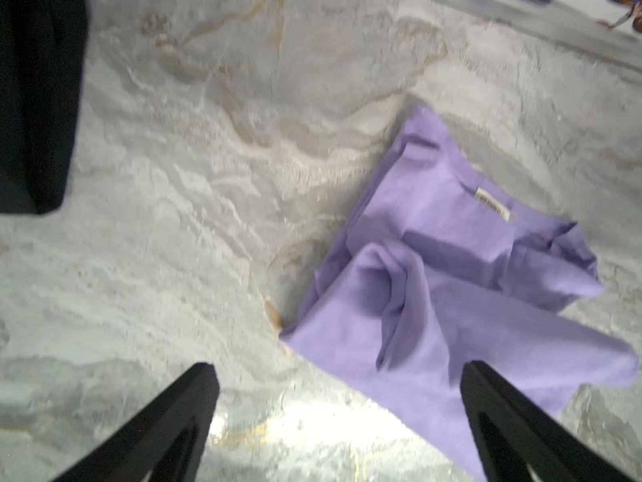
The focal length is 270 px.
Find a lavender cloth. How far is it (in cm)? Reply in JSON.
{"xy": [443, 285], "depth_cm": 20.8}
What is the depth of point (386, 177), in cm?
23.2
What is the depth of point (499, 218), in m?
0.26
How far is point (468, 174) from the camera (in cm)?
26.0
